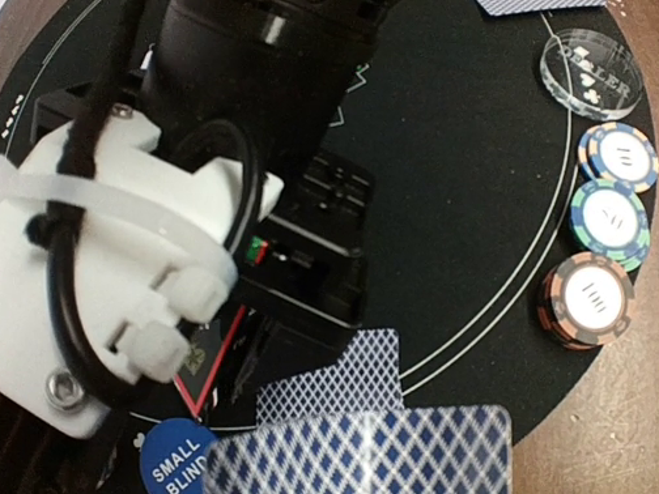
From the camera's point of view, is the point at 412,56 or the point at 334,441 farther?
the point at 412,56

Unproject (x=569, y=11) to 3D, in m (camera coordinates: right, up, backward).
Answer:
(0.145, 0.150, -0.219)

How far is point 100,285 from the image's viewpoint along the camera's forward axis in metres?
0.066

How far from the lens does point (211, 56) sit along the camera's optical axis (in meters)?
0.092

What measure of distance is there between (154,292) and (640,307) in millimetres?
197

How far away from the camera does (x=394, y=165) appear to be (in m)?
0.206

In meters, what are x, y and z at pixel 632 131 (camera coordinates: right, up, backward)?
(0.152, 0.062, -0.182)

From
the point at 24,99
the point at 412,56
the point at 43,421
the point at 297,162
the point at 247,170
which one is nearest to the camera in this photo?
the point at 43,421

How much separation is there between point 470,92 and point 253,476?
20.8cm

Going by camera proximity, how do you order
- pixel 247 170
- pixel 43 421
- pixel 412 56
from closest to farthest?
pixel 43 421 < pixel 247 170 < pixel 412 56

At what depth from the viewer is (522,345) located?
169 mm

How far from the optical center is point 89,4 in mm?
312

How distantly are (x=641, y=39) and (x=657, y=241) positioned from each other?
14.1 cm

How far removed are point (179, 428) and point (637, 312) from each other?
217 millimetres

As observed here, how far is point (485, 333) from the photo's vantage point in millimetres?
174

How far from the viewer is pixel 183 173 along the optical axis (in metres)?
0.089

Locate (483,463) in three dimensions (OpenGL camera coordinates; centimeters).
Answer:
(2.3, -3.3, -5.8)

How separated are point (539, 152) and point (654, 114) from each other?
8.4cm

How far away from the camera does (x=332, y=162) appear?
0.151 metres

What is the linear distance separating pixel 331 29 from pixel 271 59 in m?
0.015

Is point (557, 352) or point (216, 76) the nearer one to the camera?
point (216, 76)

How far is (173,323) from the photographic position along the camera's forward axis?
68 mm

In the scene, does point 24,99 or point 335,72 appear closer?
point 335,72
